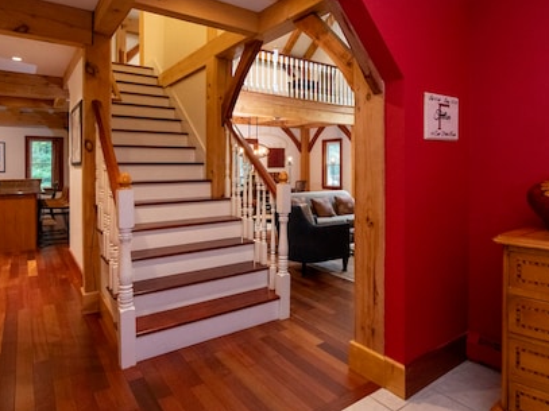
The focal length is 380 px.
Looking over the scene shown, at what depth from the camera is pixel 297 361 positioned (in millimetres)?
2475

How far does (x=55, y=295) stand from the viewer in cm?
388

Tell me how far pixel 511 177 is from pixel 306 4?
174 centimetres

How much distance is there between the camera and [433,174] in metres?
2.08

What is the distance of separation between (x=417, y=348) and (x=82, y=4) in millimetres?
3483

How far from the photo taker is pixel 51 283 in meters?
4.28

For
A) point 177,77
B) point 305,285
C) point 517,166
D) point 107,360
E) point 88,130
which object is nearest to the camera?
point 517,166

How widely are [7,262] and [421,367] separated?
5305 millimetres

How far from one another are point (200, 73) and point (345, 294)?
2890mm

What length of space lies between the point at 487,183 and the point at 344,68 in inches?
45.1

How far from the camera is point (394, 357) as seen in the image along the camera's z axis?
2.08 metres

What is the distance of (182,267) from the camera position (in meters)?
3.22

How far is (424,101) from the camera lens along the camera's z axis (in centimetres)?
199

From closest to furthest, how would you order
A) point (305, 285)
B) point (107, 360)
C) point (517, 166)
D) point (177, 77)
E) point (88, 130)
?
point (517, 166), point (107, 360), point (88, 130), point (305, 285), point (177, 77)

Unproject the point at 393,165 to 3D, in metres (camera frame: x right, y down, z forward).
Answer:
(0.65, -0.22, 1.98)

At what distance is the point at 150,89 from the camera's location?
5.25 m

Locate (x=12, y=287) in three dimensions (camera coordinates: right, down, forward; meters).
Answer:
(-2.64, 0.81, 4.16)

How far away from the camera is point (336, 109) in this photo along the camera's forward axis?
8259 mm

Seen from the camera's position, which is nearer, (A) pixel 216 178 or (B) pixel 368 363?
(B) pixel 368 363

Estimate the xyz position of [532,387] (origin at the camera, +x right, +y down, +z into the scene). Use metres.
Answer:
(1.10, 0.77, 1.56)

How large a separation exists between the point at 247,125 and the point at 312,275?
26.0 ft

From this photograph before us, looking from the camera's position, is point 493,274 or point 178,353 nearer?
point 493,274
